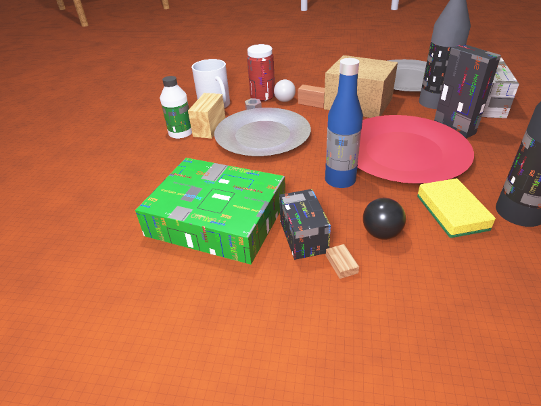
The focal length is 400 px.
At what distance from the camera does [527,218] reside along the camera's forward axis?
64.8 cm

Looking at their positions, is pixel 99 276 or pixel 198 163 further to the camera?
pixel 198 163

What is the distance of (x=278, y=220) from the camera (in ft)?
2.286

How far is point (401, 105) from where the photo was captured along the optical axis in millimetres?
1009

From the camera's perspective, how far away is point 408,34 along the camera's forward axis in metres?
1.427

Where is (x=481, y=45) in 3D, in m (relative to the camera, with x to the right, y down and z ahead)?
(0.688, -0.514, 1.304)

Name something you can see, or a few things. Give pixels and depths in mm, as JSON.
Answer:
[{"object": "ball", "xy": [384, 218], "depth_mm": 607}, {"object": "box", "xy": [466, 88], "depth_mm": 824}, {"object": "plate", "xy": [412, 149], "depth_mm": 842}]

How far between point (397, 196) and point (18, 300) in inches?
25.25

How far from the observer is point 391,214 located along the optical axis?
1.991 feet

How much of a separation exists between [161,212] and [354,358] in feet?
1.174

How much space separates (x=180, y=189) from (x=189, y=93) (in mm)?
535

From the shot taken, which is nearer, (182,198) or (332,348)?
(332,348)

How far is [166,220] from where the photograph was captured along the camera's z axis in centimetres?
63.0

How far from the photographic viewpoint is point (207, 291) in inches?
23.08

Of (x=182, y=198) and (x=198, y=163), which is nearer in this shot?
(x=182, y=198)

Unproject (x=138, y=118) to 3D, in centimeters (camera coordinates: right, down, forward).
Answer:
(-33.9, -21.8, 102.4)

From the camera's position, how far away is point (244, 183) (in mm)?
685

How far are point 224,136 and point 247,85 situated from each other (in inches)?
12.02
